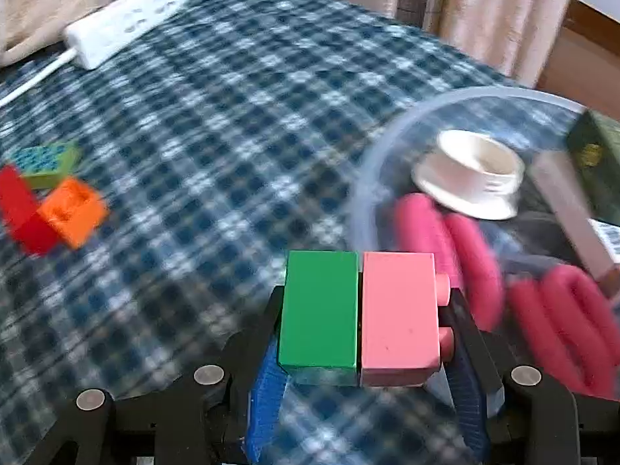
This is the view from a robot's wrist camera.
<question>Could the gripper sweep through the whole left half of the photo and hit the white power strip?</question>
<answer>Yes.</answer>
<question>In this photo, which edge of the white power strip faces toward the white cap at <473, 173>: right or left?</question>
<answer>Right.</answer>
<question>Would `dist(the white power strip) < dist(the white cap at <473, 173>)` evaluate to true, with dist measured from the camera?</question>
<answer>No.</answer>
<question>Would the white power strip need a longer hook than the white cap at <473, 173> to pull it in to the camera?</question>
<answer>Yes.</answer>
